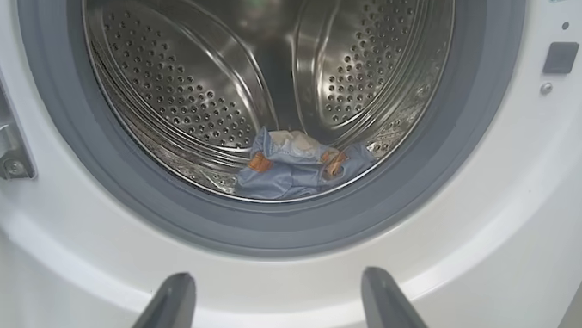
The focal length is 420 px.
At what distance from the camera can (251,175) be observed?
1.532ft

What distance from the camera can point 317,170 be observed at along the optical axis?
1.502 feet

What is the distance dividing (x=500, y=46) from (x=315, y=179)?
213mm

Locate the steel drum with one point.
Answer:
(153, 78)

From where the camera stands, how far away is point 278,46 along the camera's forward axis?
0.614 metres

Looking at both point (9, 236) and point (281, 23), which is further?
point (281, 23)

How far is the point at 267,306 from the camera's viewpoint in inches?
15.65

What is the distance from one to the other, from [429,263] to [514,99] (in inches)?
6.35

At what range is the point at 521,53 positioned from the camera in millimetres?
317

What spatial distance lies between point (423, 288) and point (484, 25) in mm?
231

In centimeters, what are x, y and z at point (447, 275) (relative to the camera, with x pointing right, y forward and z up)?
(14.4, 38.6, -10.3)

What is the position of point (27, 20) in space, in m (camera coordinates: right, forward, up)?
(-0.163, 0.264, 0.088)

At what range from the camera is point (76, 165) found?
1.025ft

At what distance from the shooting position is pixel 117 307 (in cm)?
35.3

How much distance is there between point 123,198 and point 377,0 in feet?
1.524

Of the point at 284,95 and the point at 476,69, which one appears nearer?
the point at 476,69

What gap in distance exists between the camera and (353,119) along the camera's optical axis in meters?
0.700
